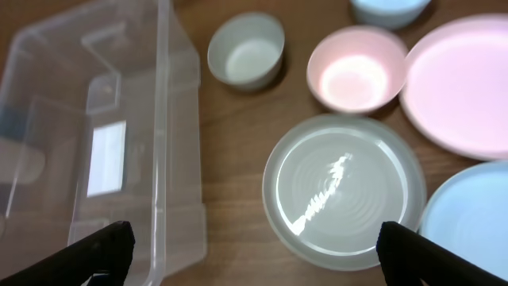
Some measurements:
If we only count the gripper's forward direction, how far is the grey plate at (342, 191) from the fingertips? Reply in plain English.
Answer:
Only counting the approach direction, the grey plate at (342, 191) is forward of the fingertip plane by 199 mm.
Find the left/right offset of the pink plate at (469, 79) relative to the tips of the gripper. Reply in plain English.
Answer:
Seen from the wrist camera, the pink plate at (469, 79) is offset from the fingertips by 275 mm right.
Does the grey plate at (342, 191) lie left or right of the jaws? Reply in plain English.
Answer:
For alignment with the grey plate at (342, 191), the direction of travel is right.
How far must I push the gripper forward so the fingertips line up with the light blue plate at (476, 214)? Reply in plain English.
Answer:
Along the gripper's pointing direction, the light blue plate at (476, 214) lies ahead of the fingertips by 150 mm.
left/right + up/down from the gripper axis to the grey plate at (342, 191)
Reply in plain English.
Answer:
To line the gripper up with the grey plate at (342, 191) in its own frame, it should move 113 mm right and 120 mm down.
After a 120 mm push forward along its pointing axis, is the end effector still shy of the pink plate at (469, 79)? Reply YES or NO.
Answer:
YES.
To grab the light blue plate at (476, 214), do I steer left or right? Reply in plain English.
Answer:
Compared with the jaws, the light blue plate at (476, 214) is off to the right.
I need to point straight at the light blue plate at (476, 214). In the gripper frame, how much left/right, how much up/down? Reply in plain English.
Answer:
To center the light blue plate at (476, 214) on the tool axis, the gripper moves 244 mm right and 116 mm down.
